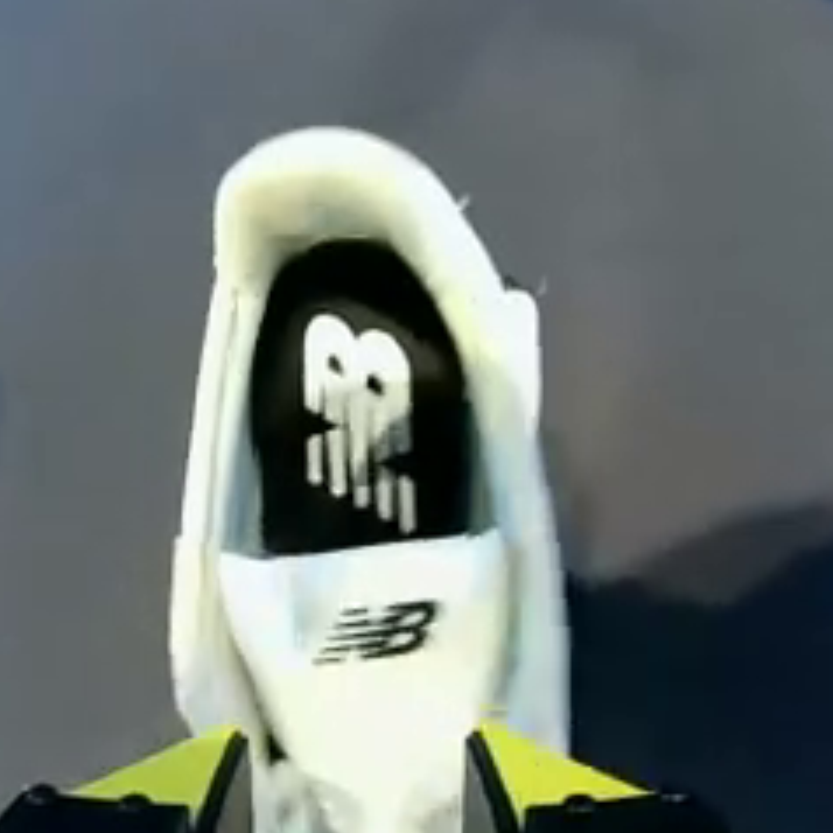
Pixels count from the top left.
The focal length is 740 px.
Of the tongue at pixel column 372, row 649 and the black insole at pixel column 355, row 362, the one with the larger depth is the black insole.
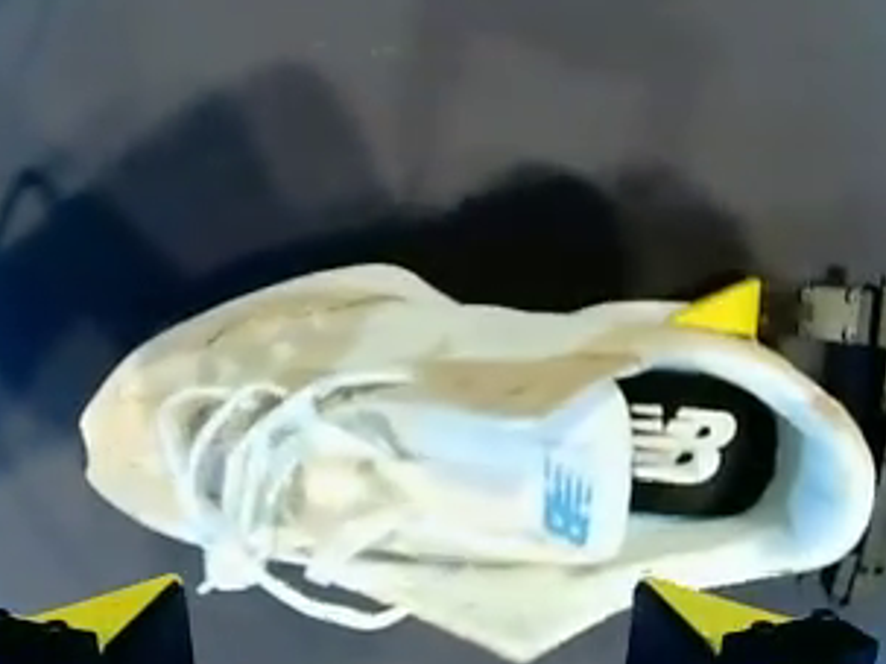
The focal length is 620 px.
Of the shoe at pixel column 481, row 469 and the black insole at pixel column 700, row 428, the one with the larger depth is the black insole.
